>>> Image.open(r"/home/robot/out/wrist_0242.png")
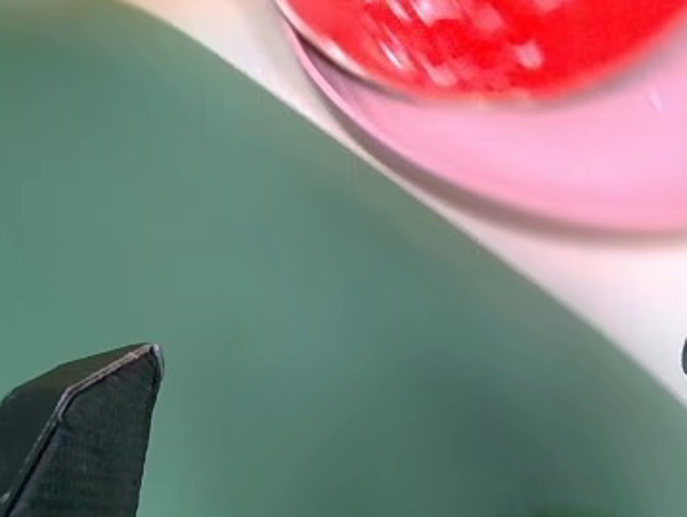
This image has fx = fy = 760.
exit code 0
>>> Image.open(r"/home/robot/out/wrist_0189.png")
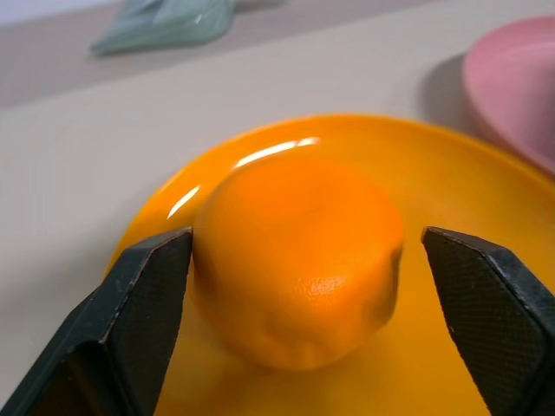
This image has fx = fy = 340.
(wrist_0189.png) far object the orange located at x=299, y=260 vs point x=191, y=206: point x=191, y=206
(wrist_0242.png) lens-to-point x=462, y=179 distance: 0.218 m
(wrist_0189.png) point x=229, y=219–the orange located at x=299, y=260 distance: 0.023 m
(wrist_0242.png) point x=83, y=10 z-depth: 0.265 m
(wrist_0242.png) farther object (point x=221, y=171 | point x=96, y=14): point x=96, y=14
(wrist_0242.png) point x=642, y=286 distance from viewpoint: 0.217 m
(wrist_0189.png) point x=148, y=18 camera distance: 0.324 m
